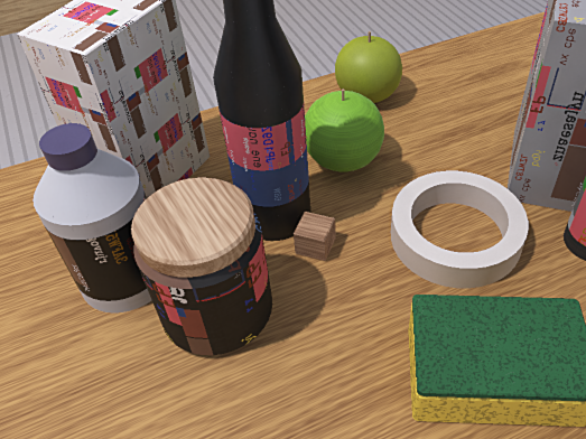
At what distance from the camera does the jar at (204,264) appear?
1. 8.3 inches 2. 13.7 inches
2.

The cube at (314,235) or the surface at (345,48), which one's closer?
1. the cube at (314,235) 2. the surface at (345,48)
1.

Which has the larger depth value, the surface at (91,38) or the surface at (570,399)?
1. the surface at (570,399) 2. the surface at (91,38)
2.

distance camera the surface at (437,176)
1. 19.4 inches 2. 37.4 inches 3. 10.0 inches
1.

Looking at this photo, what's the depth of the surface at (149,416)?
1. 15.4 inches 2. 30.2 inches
1.

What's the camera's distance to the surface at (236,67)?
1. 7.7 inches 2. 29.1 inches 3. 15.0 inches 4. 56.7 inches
3.

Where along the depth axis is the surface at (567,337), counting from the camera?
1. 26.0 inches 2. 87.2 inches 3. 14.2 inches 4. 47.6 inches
3.

